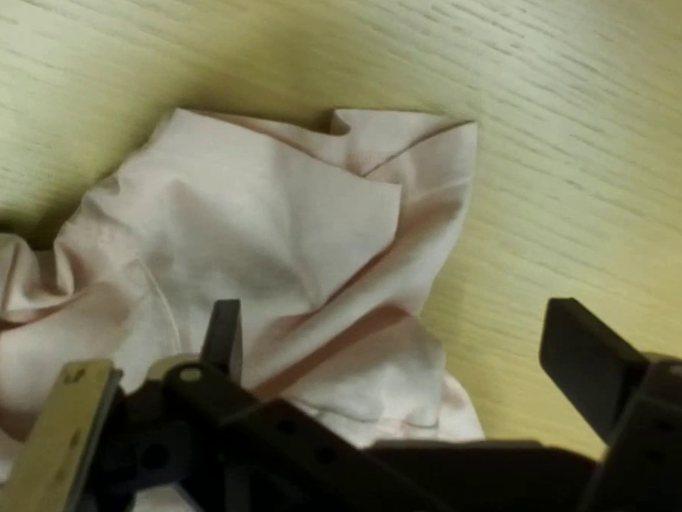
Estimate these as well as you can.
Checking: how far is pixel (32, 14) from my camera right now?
It's roughly 17.9 centimeters from the lens.

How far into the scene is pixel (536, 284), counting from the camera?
25.2 centimeters, roughly.

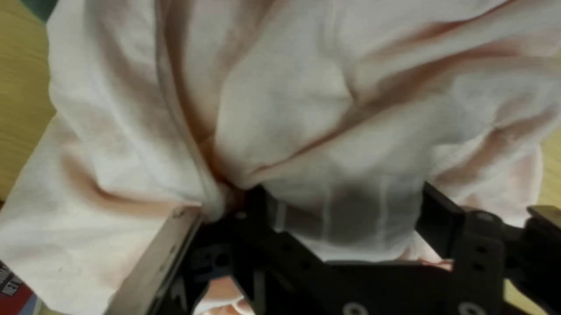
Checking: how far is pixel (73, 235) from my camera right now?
It's roughly 14.7 centimeters from the lens.

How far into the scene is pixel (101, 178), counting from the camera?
13.5 centimeters, roughly.

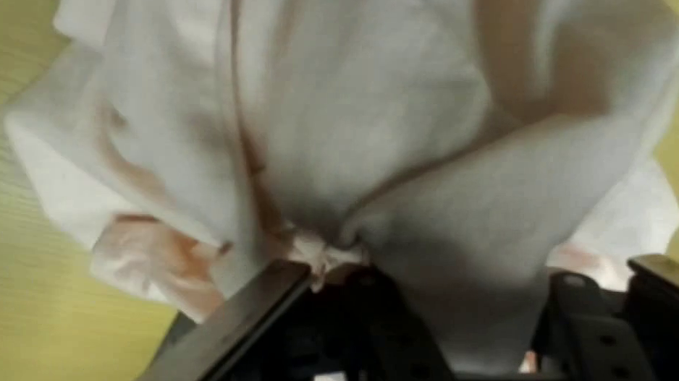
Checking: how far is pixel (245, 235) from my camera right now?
It's roughly 13.9 centimeters from the lens.

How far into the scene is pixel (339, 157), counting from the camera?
12.7 centimeters, roughly.

